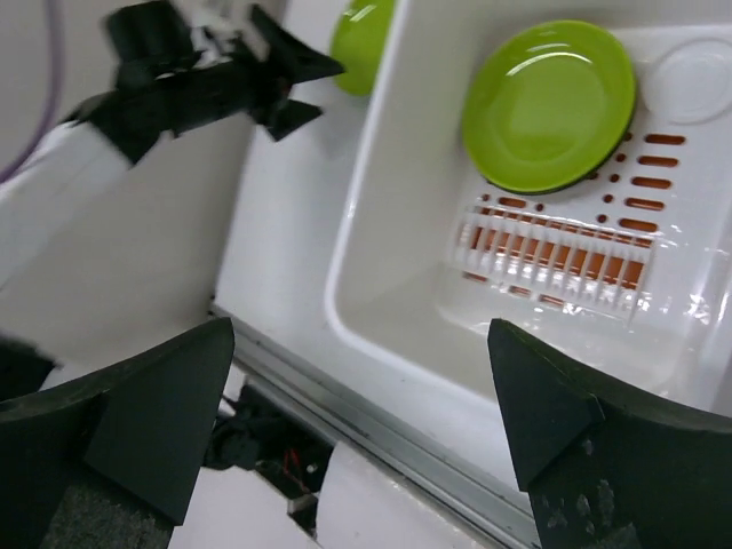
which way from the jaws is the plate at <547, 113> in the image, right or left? right
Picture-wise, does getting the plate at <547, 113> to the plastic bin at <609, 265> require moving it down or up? down
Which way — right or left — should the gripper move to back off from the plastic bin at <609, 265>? left
